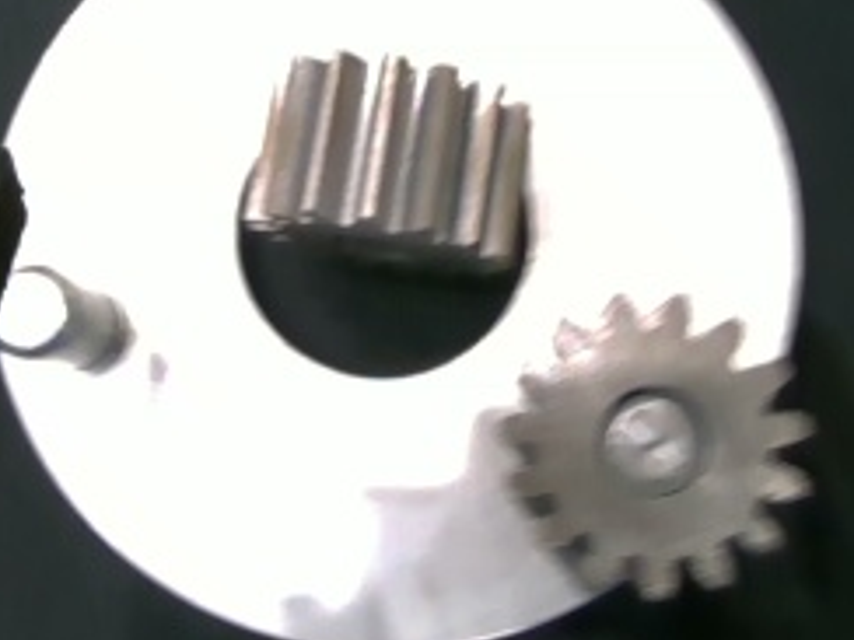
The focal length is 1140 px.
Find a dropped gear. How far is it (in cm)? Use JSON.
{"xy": [393, 169], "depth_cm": 16.5}
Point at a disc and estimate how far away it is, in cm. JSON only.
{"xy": [652, 54], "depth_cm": 19.3}
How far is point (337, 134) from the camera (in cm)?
16.8
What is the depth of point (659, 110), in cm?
19.1
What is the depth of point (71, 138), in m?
0.199
